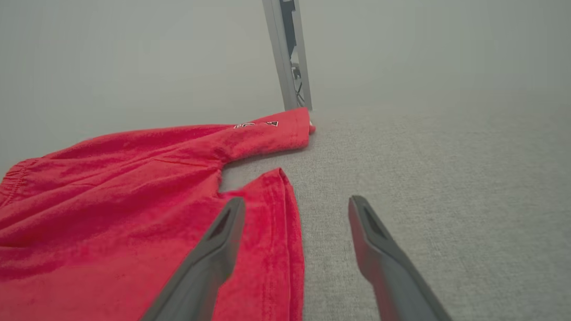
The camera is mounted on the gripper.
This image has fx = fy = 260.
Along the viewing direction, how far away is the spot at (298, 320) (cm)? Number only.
12.6
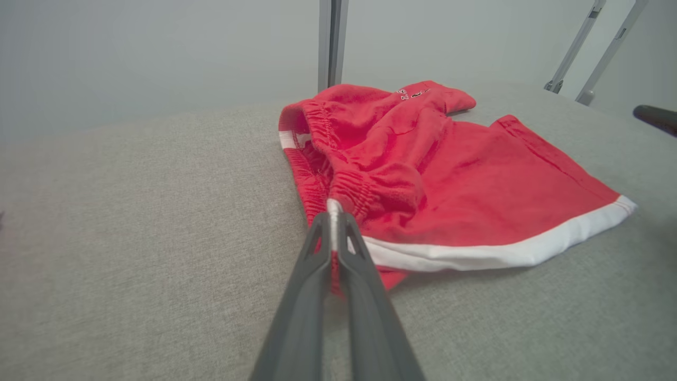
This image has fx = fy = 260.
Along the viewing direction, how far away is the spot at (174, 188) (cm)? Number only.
19.9
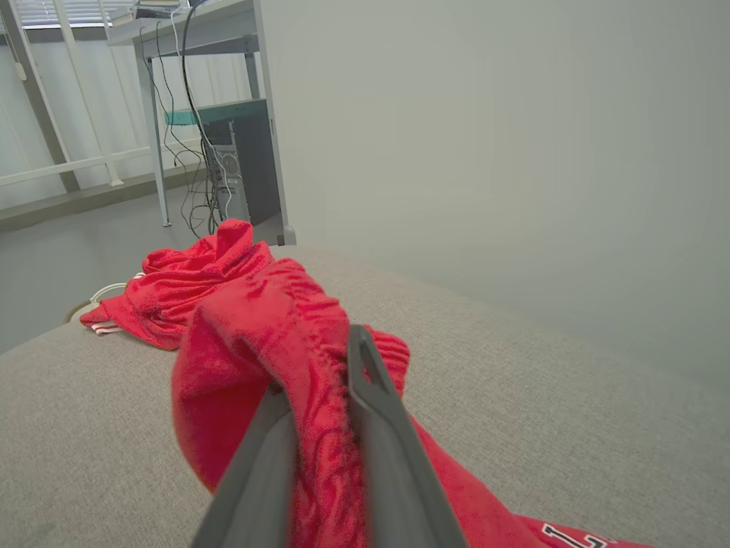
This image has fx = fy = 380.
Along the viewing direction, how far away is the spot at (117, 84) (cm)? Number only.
173.4
